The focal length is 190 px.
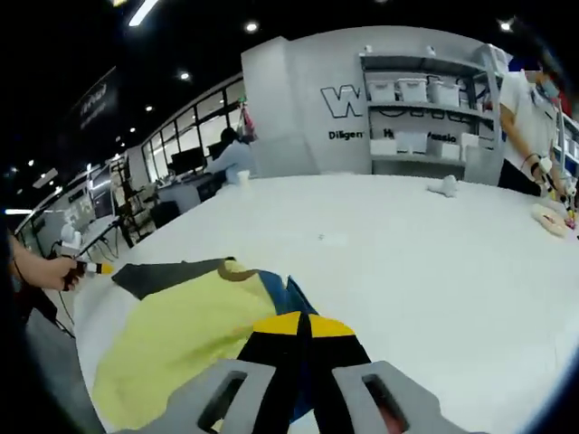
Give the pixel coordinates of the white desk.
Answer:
(425, 262)

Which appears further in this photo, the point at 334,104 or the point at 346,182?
the point at 334,104

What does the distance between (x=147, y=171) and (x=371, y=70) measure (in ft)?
22.38

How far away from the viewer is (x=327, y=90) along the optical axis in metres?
2.06

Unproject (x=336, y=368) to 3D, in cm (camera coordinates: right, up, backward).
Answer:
(1.4, -5.2, -5.5)

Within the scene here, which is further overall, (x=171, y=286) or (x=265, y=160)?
(x=265, y=160)

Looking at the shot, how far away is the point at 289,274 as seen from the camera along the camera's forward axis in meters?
0.33

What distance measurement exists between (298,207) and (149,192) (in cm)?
513.1

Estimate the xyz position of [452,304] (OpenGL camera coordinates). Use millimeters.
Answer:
(223, -113, -196)

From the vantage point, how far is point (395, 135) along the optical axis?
5.649 feet

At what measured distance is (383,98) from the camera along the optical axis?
144.2cm

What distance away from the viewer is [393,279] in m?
0.27

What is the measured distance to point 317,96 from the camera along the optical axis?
213.9 centimetres

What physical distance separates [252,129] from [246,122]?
0.486 feet

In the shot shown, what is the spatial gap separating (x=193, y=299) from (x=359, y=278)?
29.2 centimetres

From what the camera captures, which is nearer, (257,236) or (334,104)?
(257,236)

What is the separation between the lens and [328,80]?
77.98 inches

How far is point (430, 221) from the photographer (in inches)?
15.91
